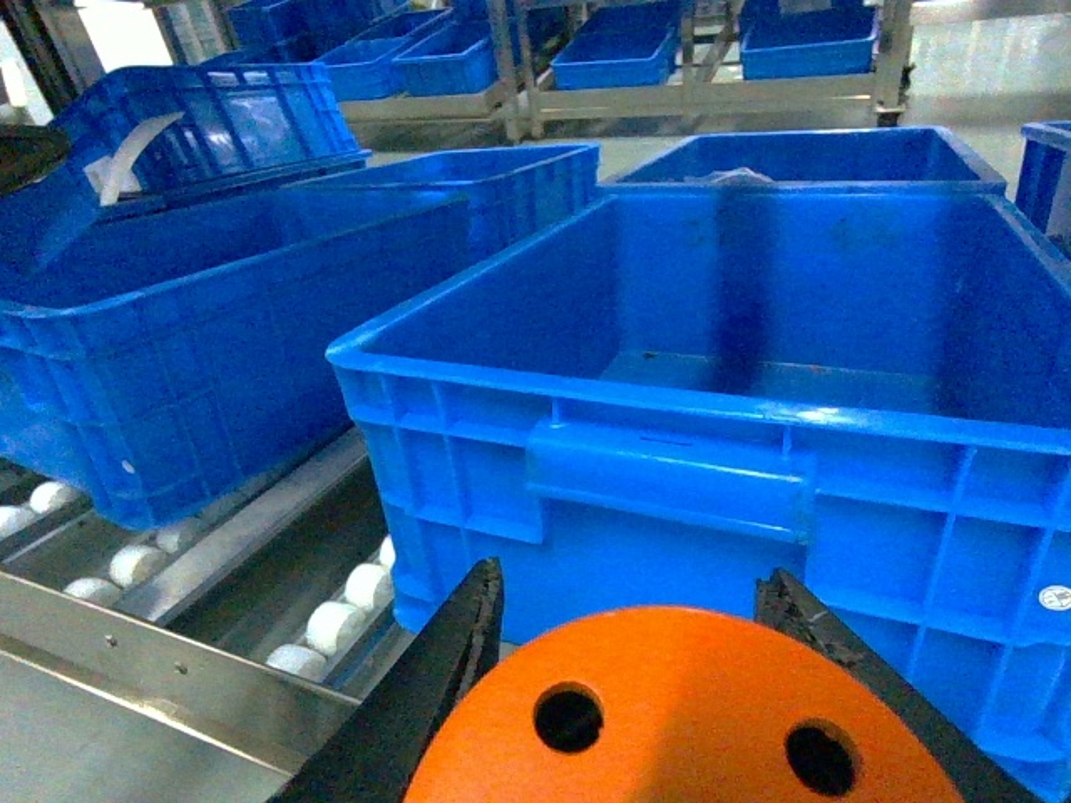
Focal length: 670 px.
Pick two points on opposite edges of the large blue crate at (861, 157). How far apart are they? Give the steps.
True size ≈ 38.6 cm
Edges: (664, 153), (985, 161)
Size in the image = sqrt((985 - 664)^2 + (161 - 153)^2) = 321 px
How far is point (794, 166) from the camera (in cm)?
98.3
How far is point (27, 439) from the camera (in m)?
0.529
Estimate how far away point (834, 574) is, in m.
0.254
